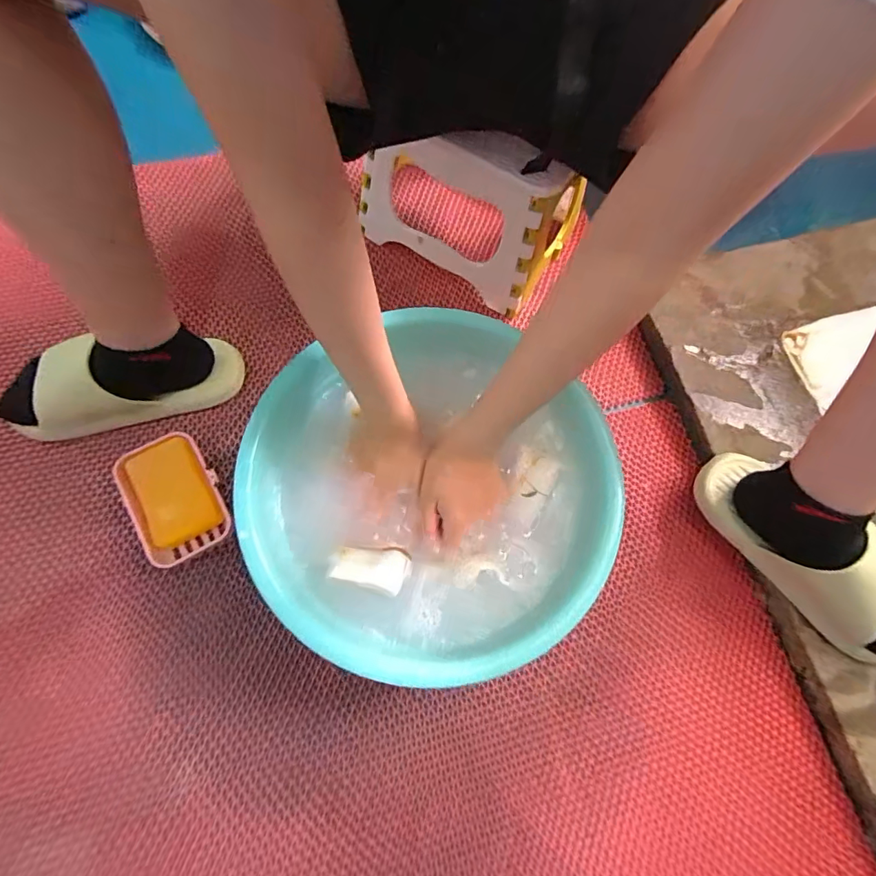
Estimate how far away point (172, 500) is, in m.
0.488
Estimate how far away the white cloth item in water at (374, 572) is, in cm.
42.2
